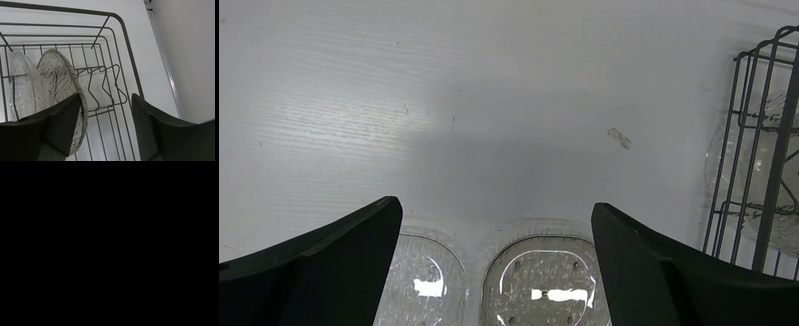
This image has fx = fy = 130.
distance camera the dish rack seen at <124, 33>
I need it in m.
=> 0.266
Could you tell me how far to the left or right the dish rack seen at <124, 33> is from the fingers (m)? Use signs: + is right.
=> 0.033
